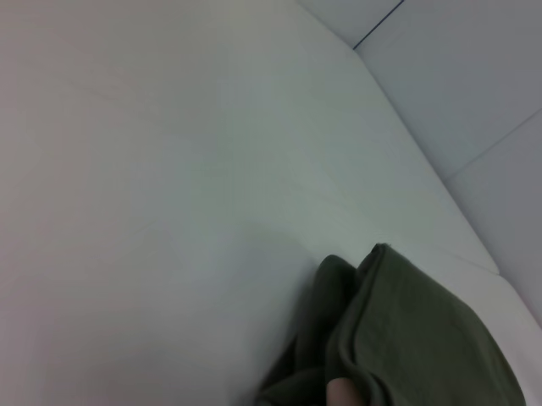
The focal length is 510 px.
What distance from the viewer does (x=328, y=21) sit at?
104.0 centimetres

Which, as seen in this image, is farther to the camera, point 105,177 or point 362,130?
point 362,130

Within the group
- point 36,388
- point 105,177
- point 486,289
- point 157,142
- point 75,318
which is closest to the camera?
point 36,388

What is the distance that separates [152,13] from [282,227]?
23.0 cm

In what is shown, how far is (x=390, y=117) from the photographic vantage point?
3.151 ft

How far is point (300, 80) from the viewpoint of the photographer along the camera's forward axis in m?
0.666

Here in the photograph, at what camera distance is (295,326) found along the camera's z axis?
1.026 feet

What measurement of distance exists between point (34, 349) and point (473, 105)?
900 millimetres

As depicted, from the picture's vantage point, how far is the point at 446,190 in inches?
36.03

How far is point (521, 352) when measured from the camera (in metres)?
0.619

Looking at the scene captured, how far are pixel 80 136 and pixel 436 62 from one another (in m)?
0.867

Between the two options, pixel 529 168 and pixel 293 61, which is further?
pixel 529 168

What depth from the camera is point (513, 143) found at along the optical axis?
866 millimetres

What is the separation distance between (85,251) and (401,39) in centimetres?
96.9

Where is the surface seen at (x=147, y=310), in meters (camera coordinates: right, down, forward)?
(-0.054, 0.048, 0.237)

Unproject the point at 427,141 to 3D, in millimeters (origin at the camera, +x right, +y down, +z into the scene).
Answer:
(304, -122, 973)

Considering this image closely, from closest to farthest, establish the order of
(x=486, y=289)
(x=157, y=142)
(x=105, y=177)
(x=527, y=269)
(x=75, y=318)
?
(x=75, y=318), (x=105, y=177), (x=157, y=142), (x=486, y=289), (x=527, y=269)

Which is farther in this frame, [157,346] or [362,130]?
[362,130]

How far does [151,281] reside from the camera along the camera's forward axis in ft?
0.819

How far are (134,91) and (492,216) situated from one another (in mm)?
697

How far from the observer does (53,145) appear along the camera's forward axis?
0.857 ft

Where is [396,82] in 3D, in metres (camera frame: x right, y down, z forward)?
(0.265, -0.250, 1.046)

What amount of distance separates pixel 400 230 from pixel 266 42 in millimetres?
294
